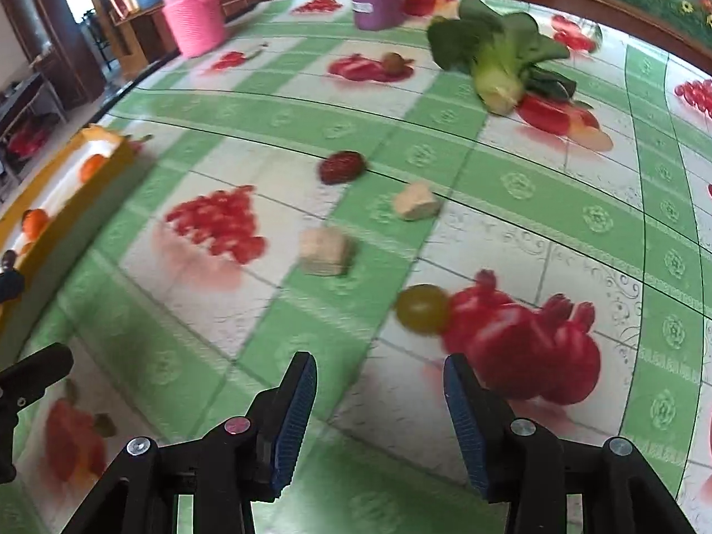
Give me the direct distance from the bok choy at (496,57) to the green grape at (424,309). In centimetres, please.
20.9 centimetres
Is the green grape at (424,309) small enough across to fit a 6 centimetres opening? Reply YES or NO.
YES
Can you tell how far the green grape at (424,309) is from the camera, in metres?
0.158 metres
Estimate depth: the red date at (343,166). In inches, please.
7.9 inches
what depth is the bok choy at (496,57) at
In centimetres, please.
21.9 centimetres
